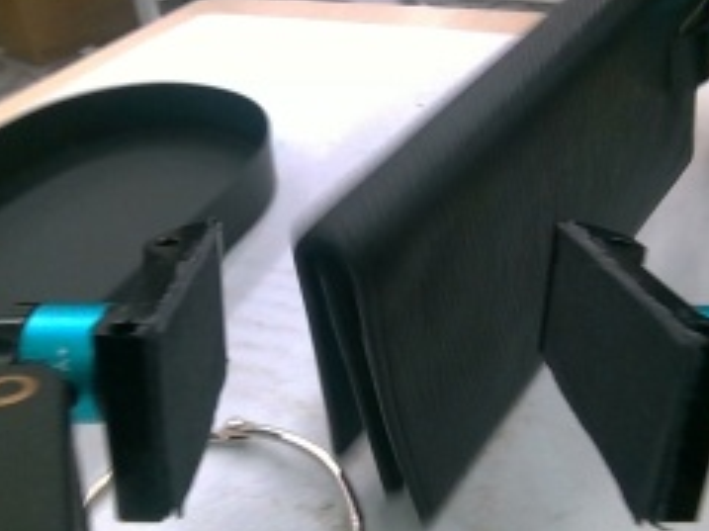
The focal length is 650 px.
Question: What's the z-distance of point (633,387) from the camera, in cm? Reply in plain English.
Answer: Point (633,387) sits about 8.4 cm away.

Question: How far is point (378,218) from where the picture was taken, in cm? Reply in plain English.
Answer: Its depth is about 12.9 cm.

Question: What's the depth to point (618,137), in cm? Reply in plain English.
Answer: Around 19.6 cm.

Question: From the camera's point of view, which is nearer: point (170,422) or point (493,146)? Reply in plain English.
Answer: The nearer one is point (170,422).

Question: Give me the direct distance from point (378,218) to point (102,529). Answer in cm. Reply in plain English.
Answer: About 12.7 cm.

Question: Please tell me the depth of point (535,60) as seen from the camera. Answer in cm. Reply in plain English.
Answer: Point (535,60) sits about 16.3 cm away.

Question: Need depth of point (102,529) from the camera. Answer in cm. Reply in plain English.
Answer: Its depth is about 18.3 cm.

